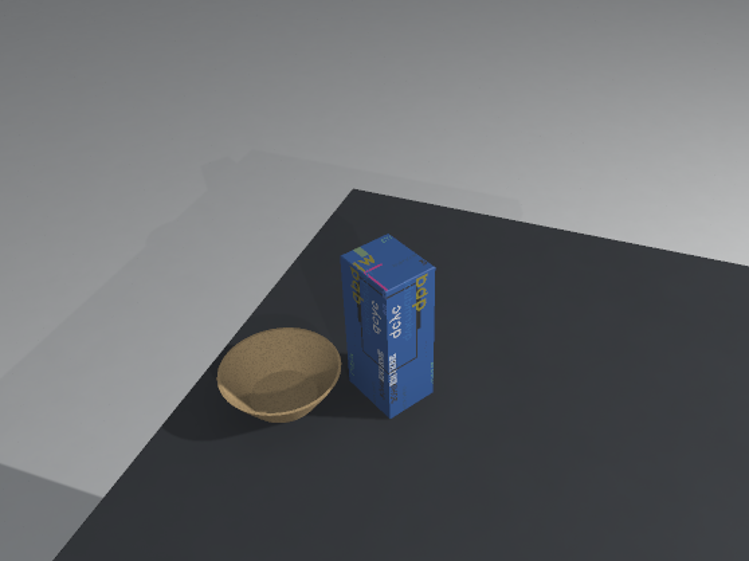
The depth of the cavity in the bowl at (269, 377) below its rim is 3.4 cm.
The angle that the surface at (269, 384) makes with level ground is 1 deg.
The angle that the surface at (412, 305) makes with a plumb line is 0 deg.
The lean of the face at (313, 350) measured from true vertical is 33 deg.
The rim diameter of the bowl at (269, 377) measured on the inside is 10.7 cm.
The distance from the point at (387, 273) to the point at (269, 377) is 19.3 cm.
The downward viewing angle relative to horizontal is 39 deg.
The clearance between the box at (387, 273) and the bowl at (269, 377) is 0.8 cm.
